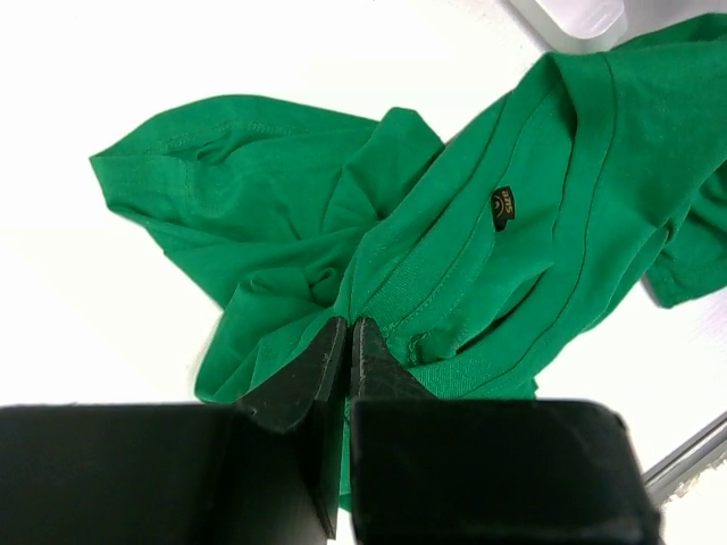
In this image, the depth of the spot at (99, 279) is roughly 265 millimetres.
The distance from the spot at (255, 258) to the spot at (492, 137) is 138 millimetres.
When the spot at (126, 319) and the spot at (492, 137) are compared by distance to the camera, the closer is the spot at (492, 137).
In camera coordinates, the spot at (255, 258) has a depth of 247 millimetres.
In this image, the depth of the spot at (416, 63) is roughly 254 millimetres.
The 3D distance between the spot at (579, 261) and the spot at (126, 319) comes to 260 millimetres.
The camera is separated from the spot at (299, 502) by 68 millimetres.
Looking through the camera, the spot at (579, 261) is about 219 millimetres away.
